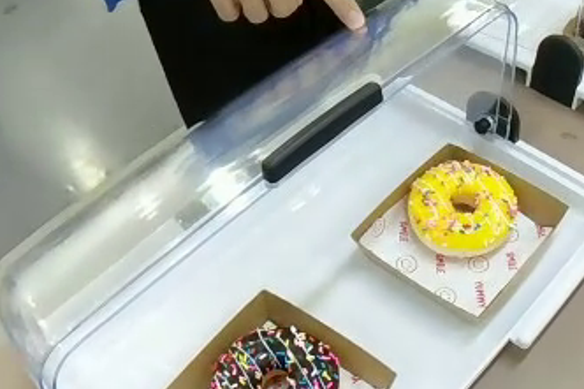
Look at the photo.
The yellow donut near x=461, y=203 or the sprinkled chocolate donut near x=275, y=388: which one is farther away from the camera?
From the camera's viewpoint, the farther of the yellow donut near x=461, y=203 and the sprinkled chocolate donut near x=275, y=388 is the yellow donut.
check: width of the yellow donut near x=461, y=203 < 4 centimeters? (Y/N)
N.
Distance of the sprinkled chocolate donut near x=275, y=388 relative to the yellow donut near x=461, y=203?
As the crow flies, the yellow donut near x=461, y=203 to the sprinkled chocolate donut near x=275, y=388 is 23.3 centimeters.
